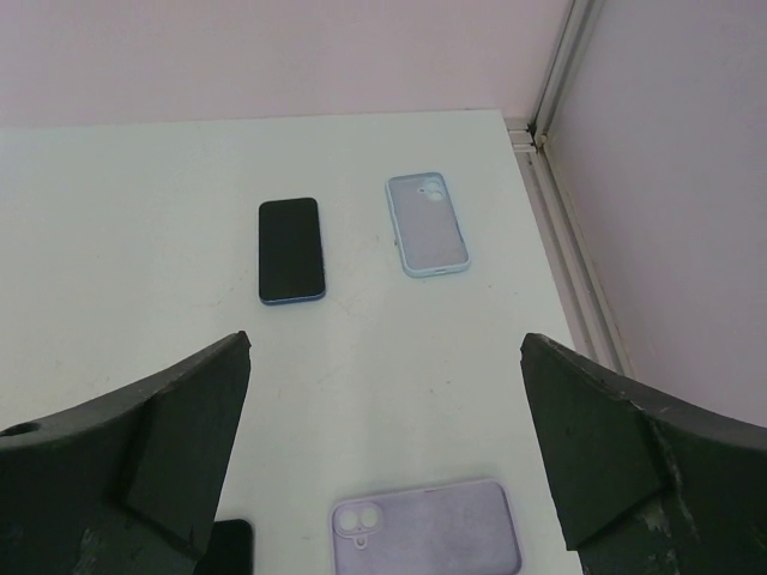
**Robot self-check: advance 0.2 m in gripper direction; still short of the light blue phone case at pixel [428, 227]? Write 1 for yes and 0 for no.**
1

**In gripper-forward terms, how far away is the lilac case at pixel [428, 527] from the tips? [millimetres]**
8

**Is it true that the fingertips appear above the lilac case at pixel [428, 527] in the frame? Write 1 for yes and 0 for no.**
1

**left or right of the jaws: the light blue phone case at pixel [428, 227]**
right

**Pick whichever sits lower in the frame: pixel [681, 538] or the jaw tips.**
pixel [681, 538]

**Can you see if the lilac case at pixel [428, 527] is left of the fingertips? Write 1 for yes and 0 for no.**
0

